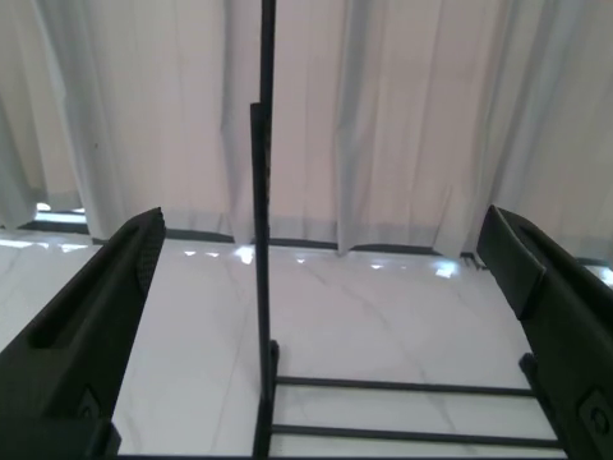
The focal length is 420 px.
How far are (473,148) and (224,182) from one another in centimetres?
88.4

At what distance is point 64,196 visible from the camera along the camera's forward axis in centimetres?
158.0

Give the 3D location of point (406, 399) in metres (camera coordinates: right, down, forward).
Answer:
(0.256, 0.433, 1.060)

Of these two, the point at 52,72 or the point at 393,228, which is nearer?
the point at 52,72

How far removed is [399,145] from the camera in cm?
148.4

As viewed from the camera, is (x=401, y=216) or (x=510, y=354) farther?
(x=401, y=216)

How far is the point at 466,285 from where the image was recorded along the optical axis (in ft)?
4.925

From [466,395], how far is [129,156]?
4.431ft

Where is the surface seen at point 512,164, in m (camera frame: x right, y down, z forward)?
(0.678, -0.216, 1.381)

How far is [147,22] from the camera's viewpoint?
49.96 inches

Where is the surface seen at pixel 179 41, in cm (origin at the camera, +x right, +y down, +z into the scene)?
(-40.3, -59.8, 129.5)

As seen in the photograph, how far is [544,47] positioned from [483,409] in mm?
1025

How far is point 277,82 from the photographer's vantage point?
4.511ft

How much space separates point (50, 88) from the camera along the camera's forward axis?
133.8 cm

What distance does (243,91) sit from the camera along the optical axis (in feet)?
4.546

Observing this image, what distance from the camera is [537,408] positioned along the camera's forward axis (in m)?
1.055

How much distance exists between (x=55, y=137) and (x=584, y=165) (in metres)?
1.874

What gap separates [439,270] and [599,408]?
1.496 meters

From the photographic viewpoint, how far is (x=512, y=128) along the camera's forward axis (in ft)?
4.424

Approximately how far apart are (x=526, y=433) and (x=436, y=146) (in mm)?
920

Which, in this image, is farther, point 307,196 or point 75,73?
point 307,196
